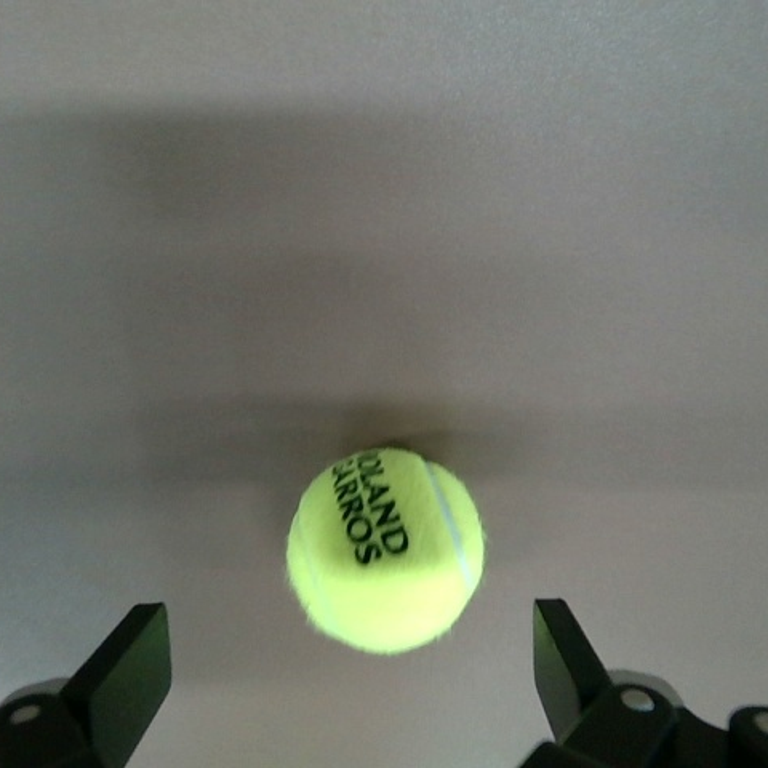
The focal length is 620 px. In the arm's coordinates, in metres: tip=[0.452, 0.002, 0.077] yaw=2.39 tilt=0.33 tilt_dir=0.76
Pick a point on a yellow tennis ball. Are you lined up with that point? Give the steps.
Yellow tennis ball: at (386, 540)
Spot straight below the gripper: (356, 553)
Offset right in the image ≈ 0.009 m
Offset up in the image ≈ 0.003 m
Image right, in the arm's axes = (cos(yaw), sin(yaw)) = (cos(2.39), sin(2.39)) = (-0.731, 0.683)
Image up, in the arm's axes = (-sin(yaw), cos(yaw)) = (-0.683, -0.731)
Move = offset right * image right + offset up * image up = 0.009 * (-0.731, 0.683) + 0.003 * (-0.683, -0.731) = (-0.009, 0.004) m
Target = tip + move = (0.452, 0.002) + (-0.009, 0.004) = (0.443, 0.006) m
Distance to move = sqrt((-0.009)^2 + 0.004^2) = 0.010 m
Lined up (within 0.02 m)? 0.010 < 0.02, so yes
